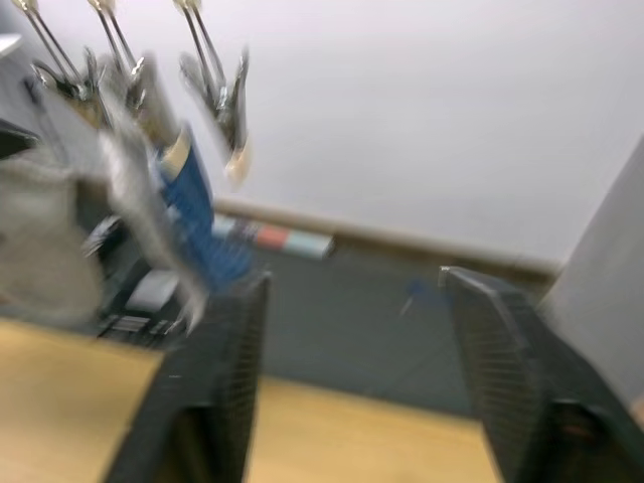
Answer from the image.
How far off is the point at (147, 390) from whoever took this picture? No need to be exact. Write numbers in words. Six centimetres.
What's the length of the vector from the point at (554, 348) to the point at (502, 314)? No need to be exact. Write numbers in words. One centimetre.
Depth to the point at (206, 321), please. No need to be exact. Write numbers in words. Seven centimetres.
